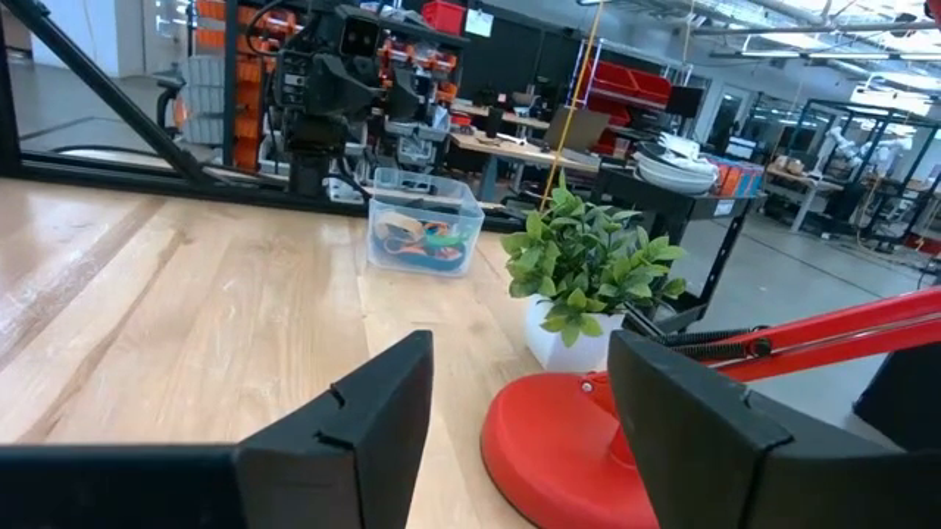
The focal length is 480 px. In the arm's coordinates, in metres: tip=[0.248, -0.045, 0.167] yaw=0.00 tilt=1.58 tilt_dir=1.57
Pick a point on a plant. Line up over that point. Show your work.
Plant: pixel (585, 262)
Spot straight below the gripper: below the picture
Gap right in the picture ≈ 0.097 m
Gap up in the picture ≈ 0.279 m
Picture right, in the arm's axes = (cos(yaw), sin(yaw)) = (cos(0.00), sin(0.00)) = (1.000, 0.000)
Picture up, in the arm's axes = (-sin(yaw), cos(yaw)) = (0.000, 1.000)
Move = gap right * picture right + gap up * picture up = 0.097 * (1.000, 0.000) + 0.279 * (0.000, 1.000) = (0.097, 0.279) m
Target = tip + move = (0.248, -0.045) + (0.097, 0.279) = (0.345, 0.234) m
Length of the move = sqrt(0.097^2 + 0.279^2) = 0.295 m
Already lined up (within 0.02 m)? 0.295 >= 0.02, so no
